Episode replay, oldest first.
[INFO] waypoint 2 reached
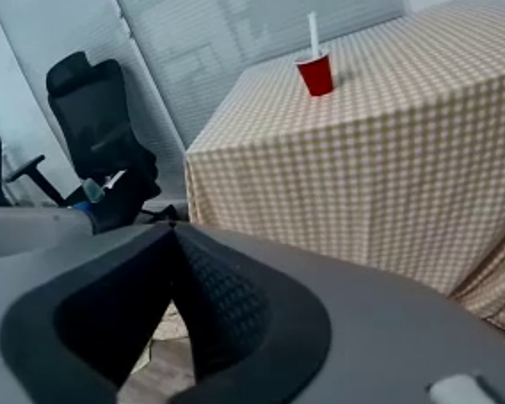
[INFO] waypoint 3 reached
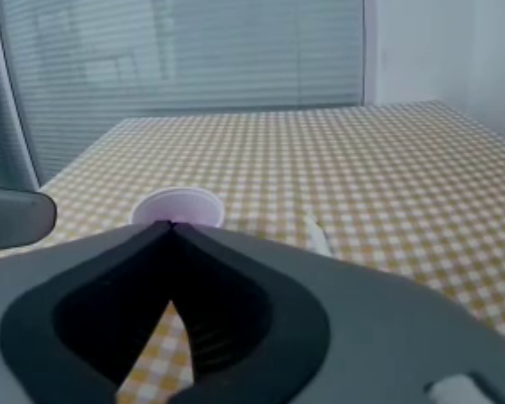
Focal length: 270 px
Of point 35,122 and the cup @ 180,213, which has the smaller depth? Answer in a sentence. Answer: It's the cup @ 180,213.
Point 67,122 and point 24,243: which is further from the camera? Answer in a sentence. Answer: Point 67,122 is the farther one.
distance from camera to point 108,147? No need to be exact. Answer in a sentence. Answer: It's roughly 47 cm from the lens.
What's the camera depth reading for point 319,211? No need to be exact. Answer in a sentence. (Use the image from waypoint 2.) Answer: I'd estimate 54 cm.
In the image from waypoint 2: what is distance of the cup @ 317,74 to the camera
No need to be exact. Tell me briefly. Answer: Roughly 47 cm from the viewpoint.
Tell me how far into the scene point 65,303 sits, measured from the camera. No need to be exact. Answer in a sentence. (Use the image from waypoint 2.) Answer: Its depth is about 6 cm.
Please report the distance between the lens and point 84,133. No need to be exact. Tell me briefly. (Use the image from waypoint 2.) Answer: Estimated at 119 cm.
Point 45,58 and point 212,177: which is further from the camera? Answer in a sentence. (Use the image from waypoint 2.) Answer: It's point 45,58.
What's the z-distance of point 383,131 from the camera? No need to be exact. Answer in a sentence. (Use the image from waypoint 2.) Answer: I'd estimate 41 cm.
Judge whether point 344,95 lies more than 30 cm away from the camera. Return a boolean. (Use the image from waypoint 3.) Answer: true
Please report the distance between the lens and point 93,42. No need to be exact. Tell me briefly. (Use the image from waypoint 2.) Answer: Close to 101 cm.
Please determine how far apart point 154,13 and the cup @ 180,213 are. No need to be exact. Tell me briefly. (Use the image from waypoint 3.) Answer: Roughly 54 cm in a straight line.
